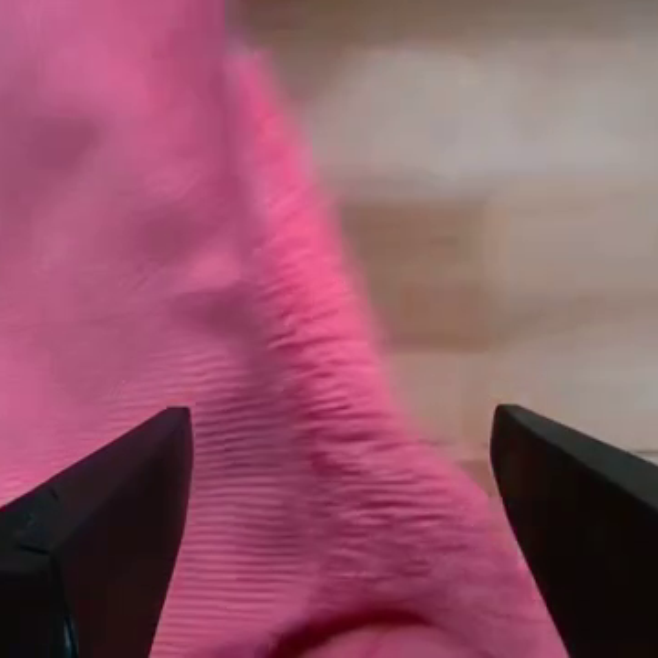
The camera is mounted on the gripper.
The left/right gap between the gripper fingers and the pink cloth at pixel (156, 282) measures 4.4 centimetres left.
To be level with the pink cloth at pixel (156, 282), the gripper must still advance 4.8 centimetres.
